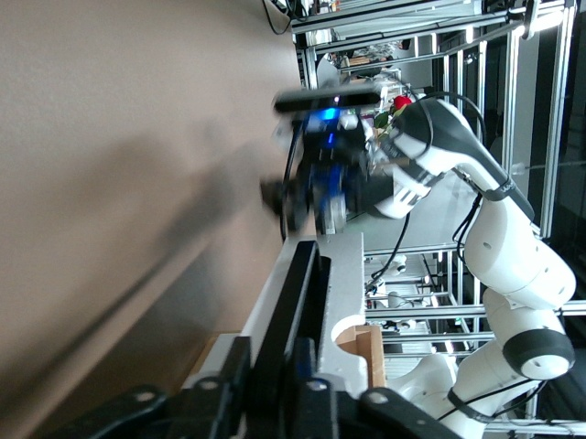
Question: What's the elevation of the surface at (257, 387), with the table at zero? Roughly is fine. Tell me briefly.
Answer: It's 6 inches up.

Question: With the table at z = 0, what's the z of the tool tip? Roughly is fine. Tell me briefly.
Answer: I'd estimate 6 inches.

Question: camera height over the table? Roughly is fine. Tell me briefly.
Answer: The camera is at 8 inches.

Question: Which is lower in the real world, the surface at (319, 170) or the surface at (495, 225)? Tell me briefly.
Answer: The surface at (319, 170) is lower.

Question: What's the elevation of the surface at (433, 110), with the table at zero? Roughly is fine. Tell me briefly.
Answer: It's 12 inches up.

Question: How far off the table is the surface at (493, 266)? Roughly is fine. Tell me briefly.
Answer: Its height is 15 inches.

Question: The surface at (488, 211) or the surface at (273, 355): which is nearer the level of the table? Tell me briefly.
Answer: It's the surface at (273, 355).

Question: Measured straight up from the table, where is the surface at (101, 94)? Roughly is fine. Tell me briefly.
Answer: It's 0 inches up.

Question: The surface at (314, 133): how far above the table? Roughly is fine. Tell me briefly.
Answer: Its height is 6 inches.

